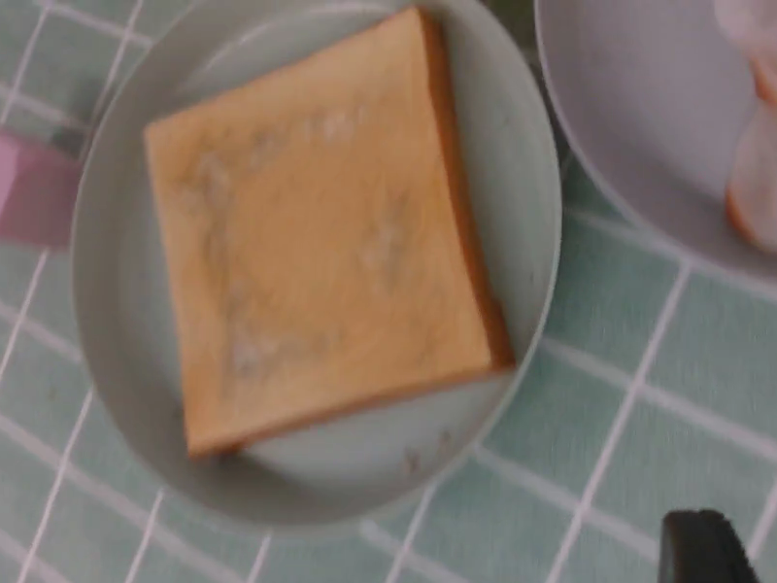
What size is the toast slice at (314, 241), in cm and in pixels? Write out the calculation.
Actual span ≈ 12.1 cm
Edge pixels: (277, 70), (352, 410)
Span in the image = sqrt((352 - 277)^2 + (410 - 70)^2) = 348 px
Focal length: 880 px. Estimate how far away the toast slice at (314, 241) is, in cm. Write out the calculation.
Depth = focal length * actual span / span in the image = 880 * 12.1 / 348 = 30.6 cm
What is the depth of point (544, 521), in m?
0.273
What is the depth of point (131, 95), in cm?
32.5
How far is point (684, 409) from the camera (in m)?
0.260
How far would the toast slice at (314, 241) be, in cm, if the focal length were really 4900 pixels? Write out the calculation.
Depth = focal length * actual span / span in the image = 4900 * 12.1 / 348 = 170.4 cm
